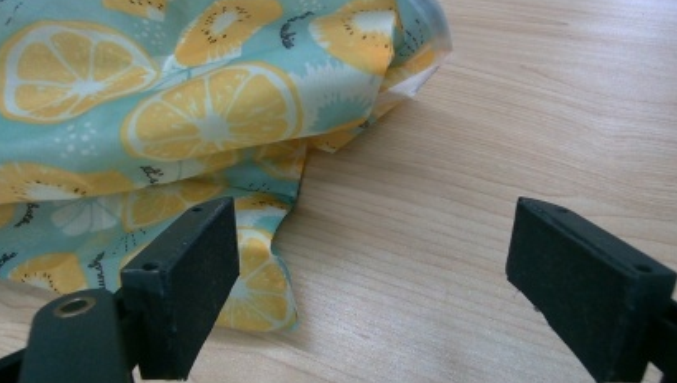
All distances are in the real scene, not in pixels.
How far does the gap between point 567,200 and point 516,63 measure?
0.11 m

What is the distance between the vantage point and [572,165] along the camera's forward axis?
185 millimetres

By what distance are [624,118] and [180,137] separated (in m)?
0.23

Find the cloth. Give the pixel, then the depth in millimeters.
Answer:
(190,111), 134 millimeters

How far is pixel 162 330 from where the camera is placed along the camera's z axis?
0.217 ft

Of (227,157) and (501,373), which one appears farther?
(227,157)

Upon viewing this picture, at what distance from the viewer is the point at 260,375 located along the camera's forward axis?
0.14 meters

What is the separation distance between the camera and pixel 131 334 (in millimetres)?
63

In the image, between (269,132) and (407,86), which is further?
(407,86)

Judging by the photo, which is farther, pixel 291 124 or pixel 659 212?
pixel 659 212

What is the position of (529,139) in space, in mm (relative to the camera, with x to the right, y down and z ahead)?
(106, -29, 197)

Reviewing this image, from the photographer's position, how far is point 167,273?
0.212 feet

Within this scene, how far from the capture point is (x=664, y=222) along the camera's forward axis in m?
0.16

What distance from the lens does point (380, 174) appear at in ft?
0.63

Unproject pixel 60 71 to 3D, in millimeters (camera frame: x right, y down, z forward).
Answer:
(-122, -52, 156)

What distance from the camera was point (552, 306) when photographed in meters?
0.08

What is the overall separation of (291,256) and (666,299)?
0.13 m

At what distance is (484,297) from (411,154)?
8.3cm
